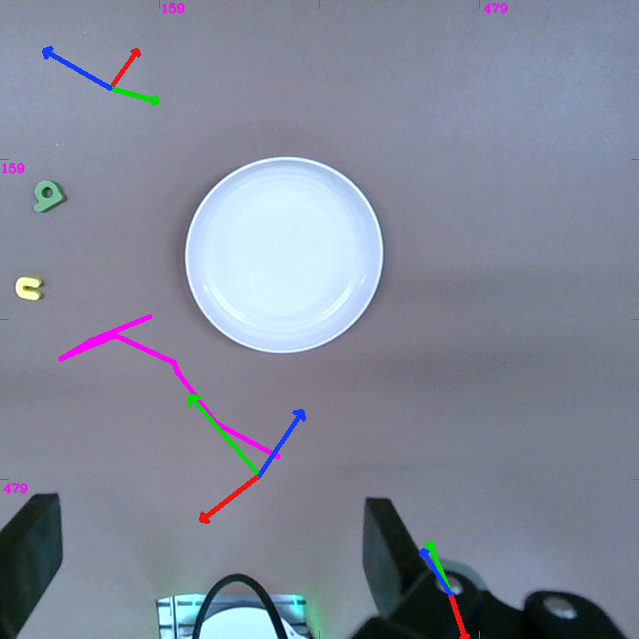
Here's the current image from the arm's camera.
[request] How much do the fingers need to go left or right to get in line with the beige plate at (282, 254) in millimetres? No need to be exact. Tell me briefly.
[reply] 47 millimetres to the right, more or less.
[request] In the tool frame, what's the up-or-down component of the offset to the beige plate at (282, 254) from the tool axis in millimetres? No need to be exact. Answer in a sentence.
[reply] That's 85 millimetres up, gripper frame.
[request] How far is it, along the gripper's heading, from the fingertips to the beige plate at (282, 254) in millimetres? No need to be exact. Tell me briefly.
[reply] 381 millimetres ahead.
